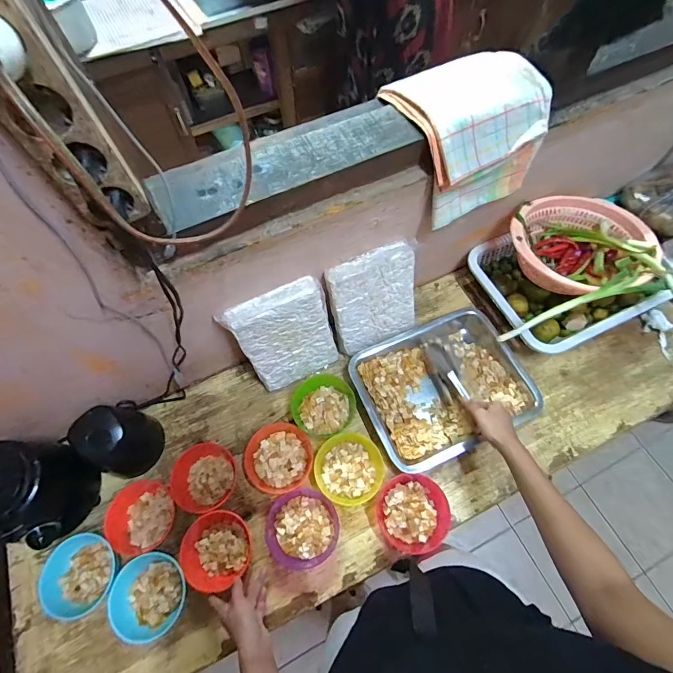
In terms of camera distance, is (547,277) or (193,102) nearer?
(547,277)

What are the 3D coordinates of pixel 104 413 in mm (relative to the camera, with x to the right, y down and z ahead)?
(-380, 126, 622)

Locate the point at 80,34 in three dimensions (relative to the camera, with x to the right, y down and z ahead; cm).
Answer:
(-74.4, -87.7, 110.2)

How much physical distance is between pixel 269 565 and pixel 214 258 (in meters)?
0.486

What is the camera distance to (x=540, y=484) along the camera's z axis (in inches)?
19.56

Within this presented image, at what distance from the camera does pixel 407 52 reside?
122.6cm

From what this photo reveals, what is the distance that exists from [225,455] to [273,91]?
150.9 centimetres

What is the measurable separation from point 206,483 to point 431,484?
38.3 cm

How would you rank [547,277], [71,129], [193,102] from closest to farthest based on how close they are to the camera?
[71,129], [547,277], [193,102]

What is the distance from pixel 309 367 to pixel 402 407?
19.4 centimetres

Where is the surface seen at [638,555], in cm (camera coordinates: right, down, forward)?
(95.2, 69.1, 119.6)

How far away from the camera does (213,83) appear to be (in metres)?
1.467

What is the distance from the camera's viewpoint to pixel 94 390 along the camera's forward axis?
0.662 metres

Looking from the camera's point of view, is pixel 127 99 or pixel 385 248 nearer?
pixel 385 248

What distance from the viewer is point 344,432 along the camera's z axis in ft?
2.266

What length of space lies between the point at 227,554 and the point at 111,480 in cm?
26.0

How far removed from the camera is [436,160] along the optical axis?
1.702 feet

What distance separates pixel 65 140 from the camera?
292mm

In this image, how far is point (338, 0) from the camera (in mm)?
1196

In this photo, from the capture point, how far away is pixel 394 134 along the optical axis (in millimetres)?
508

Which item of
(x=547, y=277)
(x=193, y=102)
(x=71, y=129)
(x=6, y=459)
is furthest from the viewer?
(x=193, y=102)

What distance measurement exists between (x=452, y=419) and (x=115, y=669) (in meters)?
0.656
